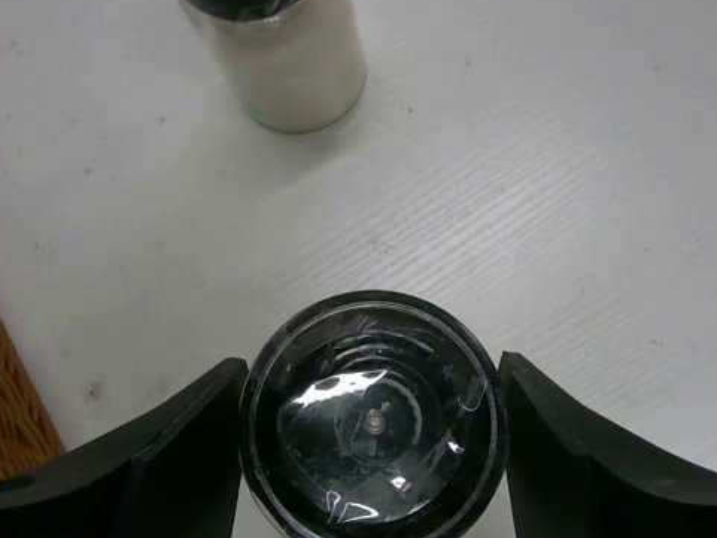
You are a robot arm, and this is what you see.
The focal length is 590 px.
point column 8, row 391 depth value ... 10.2 inches
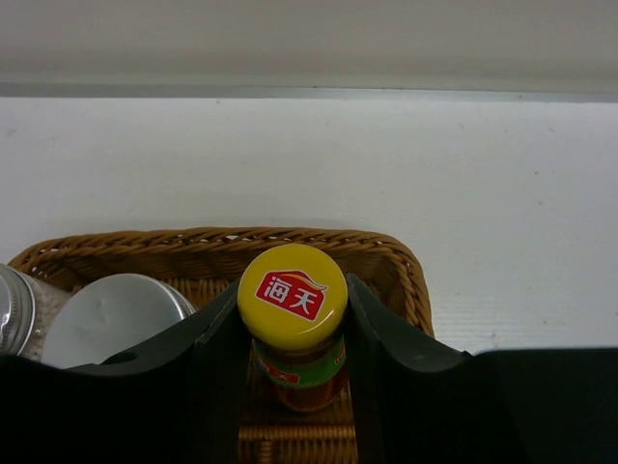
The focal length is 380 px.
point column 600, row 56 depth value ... 14.4 inches
